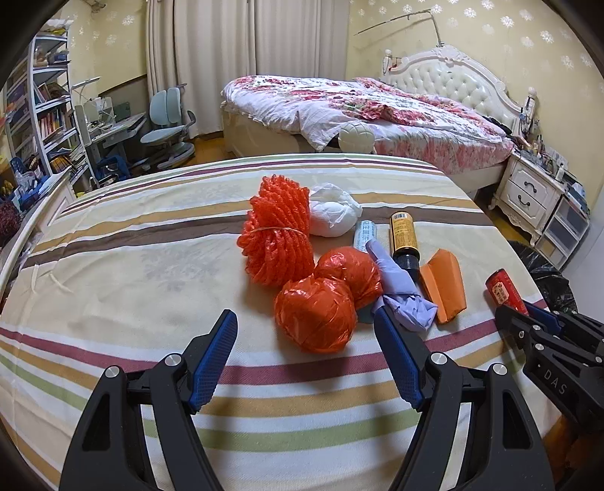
Operator: i need the depth for the spot at x=305, y=141
Use millimetres. A rough figure will do. Leave out the unit.
Robot: 699
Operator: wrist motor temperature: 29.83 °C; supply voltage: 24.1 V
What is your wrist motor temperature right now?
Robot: 29.83 °C
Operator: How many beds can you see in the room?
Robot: There is one bed.
Operator: How far from the camera would you say the orange paper at x=445, y=283 is, in millimetres? A rough figure will do. Leave out the unit.
Robot: 149
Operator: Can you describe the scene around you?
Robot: I'm over a table with a striped cloth, in a bedroom. A pile of small items sits in the middle, including a red rope bundle, a crumpled red plastic bag and a bottle. Behind the table are a bed with a floral cover, a desk chair and shelves.
Operator: what is distance of the orange plastic bag ball at x=315, y=315 to the camera
Use millimetres. A rough figure will do. Leave out the unit.
Robot: 107
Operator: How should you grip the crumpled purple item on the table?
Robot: Pinch a raised fold gently.
